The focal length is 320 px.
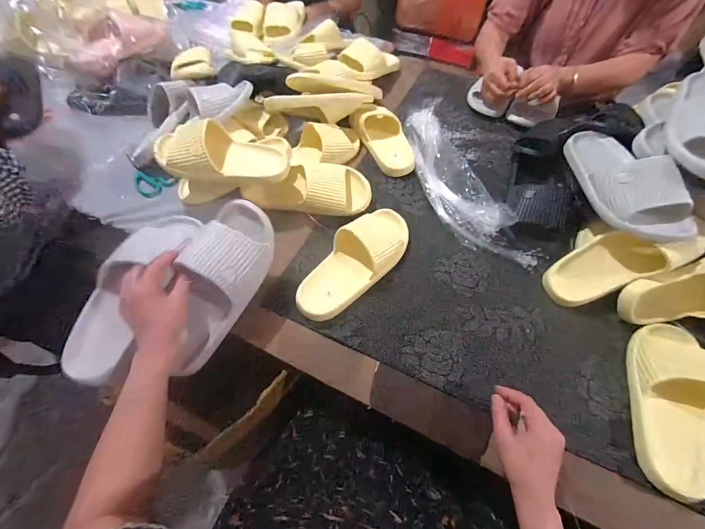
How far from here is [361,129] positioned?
73.8cm

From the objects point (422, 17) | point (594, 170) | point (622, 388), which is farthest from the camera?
point (422, 17)

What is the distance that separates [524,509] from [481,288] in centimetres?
31.8

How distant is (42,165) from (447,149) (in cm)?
89.5

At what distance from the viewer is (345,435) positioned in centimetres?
50.2

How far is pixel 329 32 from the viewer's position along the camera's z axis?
86.7 cm

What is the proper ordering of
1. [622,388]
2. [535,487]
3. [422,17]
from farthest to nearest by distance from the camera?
[422,17]
[622,388]
[535,487]

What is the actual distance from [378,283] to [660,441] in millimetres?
440

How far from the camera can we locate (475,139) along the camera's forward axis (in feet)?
2.534

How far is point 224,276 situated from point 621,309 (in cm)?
63.3

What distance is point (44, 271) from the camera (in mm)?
615

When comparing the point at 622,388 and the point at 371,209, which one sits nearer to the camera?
the point at 622,388

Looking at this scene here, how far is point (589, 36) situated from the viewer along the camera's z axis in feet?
2.830

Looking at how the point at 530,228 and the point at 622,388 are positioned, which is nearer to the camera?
the point at 622,388

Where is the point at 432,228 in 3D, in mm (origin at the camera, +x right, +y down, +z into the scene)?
(161, -73, 634)

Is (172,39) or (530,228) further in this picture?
(172,39)

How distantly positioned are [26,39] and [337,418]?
49.87 inches

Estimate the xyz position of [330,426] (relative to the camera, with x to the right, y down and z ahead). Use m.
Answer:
(-0.035, 0.260, 0.507)

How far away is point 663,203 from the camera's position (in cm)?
48.9

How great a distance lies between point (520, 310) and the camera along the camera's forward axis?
1.789 ft

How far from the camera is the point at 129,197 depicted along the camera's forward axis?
73.9 centimetres

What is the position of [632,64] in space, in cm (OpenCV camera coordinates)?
(67.1, -47.9, 75.4)

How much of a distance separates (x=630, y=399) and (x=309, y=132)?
2.463 ft
